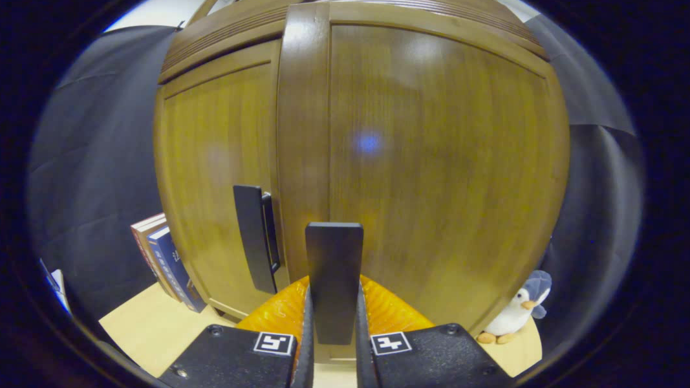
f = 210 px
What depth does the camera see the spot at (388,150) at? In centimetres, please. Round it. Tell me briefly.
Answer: Depth: 15 cm.
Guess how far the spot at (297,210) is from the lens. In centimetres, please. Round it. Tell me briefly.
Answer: Roughly 18 cm from the viewpoint.
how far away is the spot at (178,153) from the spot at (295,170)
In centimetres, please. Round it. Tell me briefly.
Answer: About 20 cm apart.
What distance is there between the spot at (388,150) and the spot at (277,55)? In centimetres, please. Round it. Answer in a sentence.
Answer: The distance is about 16 cm.
